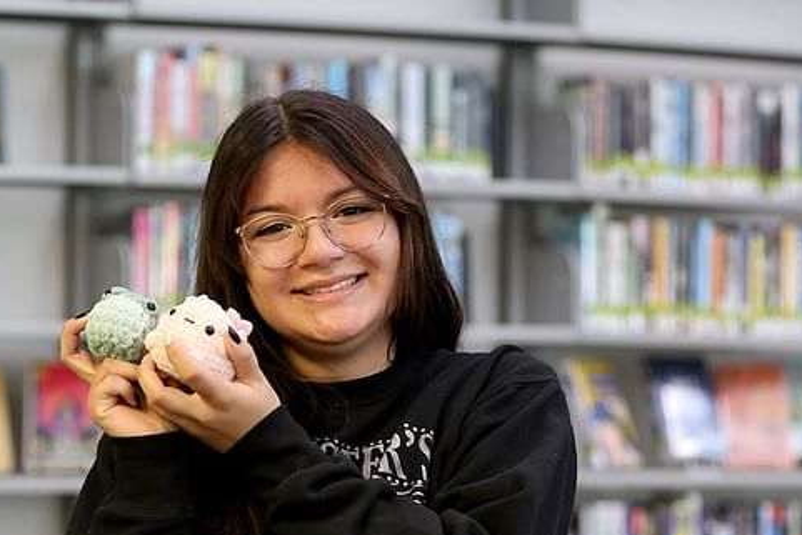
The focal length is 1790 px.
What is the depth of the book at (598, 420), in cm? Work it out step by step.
Opposite edges: (587, 357), (618, 466)
Real span ≈ 25.4 cm
Apparent span = √((618 − 587)² + (466 − 357)²) = 113 px
Depth = focal length × real span / apparent span = 1790 × 25.4 / 113 = 402.4 cm
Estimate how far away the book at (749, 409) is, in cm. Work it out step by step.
Opposite edges: (748, 363), (761, 468)
Real span ≈ 24.4 cm
Apparent span = √((761 − 748)² + (468 − 363)²) = 106 px
Depth = focal length × real span / apparent span = 1790 × 24.4 / 106 = 412.0 cm
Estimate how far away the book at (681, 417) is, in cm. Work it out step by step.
Opposite edges: (675, 358), (695, 462)
Real span ≈ 24.0 cm
Apparent span = √((695 − 675)² + (462 − 358)²) = 106 px
Depth = focal length × real span / apparent span = 1790 × 24.0 / 106 = 405.3 cm
